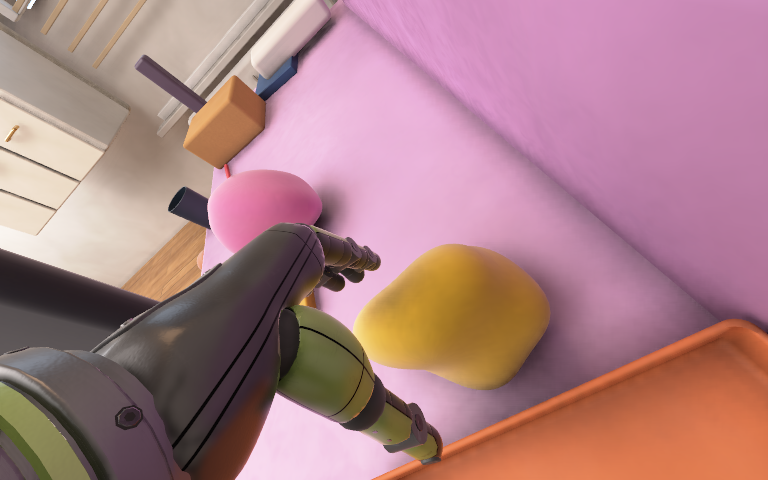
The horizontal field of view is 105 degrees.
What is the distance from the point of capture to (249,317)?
80 millimetres

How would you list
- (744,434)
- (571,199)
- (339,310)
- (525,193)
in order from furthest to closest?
(339,310) > (525,193) > (571,199) > (744,434)

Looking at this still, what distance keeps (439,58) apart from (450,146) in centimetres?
11.5

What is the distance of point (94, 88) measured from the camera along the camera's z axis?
2.10m

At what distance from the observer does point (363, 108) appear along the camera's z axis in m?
0.61

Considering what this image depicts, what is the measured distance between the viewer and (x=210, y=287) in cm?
8.6

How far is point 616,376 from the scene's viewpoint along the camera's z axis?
0.19 m

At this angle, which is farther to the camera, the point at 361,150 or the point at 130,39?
the point at 130,39

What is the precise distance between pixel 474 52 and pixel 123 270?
4549 mm

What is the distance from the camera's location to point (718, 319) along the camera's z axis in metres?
0.21

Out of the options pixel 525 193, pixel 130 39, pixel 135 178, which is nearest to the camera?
pixel 525 193

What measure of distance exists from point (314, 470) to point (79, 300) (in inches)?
20.85

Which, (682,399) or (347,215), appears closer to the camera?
(682,399)

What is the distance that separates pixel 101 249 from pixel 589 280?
14.446 feet

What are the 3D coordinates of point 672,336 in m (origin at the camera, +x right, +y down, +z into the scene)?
(0.211, 0.071, 0.216)

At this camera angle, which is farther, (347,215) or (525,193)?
(347,215)

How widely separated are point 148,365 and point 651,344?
11.79 inches

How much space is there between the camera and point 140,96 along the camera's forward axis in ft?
7.80

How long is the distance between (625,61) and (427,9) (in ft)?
0.83

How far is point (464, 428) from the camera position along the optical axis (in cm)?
26.4

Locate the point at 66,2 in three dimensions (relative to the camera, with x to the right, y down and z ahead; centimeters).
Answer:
(-196.5, -147.0, 182.6)

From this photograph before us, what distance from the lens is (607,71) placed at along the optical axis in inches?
5.77

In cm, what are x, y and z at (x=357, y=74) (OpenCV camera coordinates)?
(-6.2, -38.9, 69.3)
